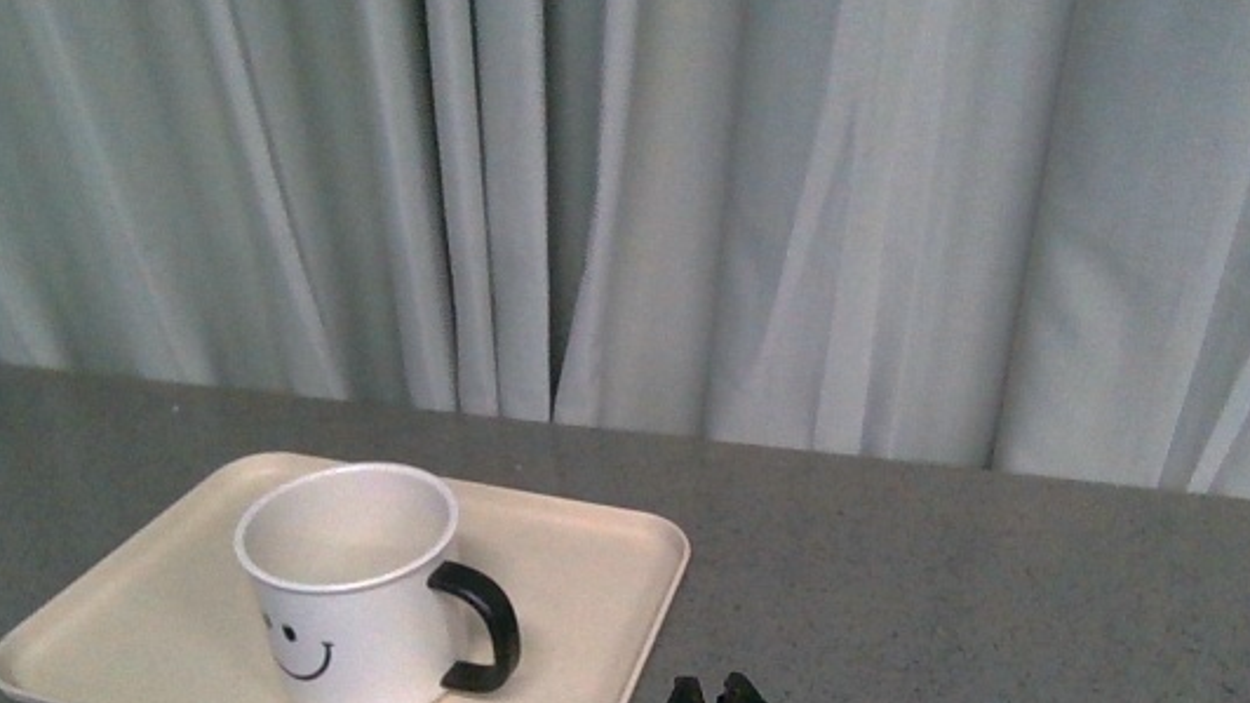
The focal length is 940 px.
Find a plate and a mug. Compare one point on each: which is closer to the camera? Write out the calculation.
Plate: at (146, 626), depth ≈ 47.9 cm
Mug: at (344, 596), depth ≈ 36.4 cm
Compare the depths: 36.4 < 47.9
Closer to the camera: mug
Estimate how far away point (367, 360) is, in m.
0.689
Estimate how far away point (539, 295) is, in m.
0.597
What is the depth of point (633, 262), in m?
0.591
